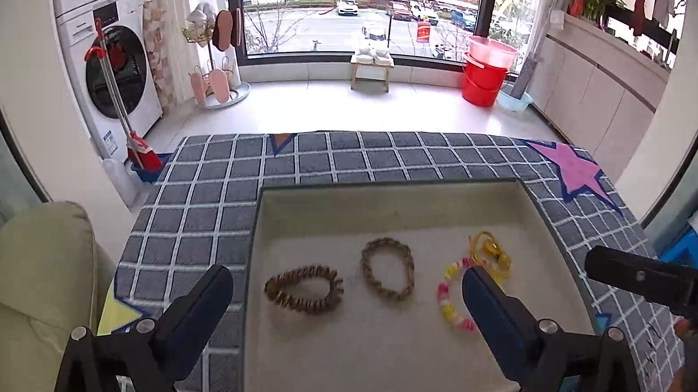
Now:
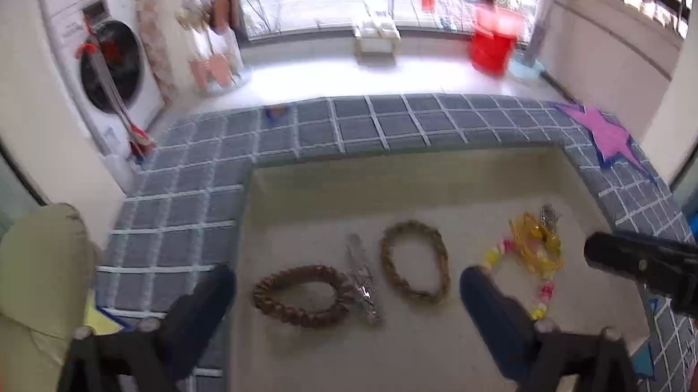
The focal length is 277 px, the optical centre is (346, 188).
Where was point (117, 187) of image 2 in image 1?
[114, 191]
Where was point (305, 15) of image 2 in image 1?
[303, 35]
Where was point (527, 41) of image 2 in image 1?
[517, 73]
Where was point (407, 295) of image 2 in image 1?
[380, 293]
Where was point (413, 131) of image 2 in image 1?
[396, 165]
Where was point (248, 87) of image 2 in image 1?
[244, 105]
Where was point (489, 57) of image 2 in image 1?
[478, 88]
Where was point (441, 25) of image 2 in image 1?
[436, 53]
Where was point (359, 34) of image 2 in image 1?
[354, 60]
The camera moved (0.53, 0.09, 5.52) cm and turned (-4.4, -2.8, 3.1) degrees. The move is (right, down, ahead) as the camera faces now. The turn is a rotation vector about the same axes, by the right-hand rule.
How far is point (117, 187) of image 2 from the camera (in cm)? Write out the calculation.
Match in image 1: (114, 191)
Lens distortion: too large to triangulate
Depth by eye ≈ 75.5 cm
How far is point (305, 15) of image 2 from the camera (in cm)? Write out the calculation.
Match in image 1: (303, 35)
Lens distortion: too large to triangulate
Depth by eye ≈ 159.7 cm
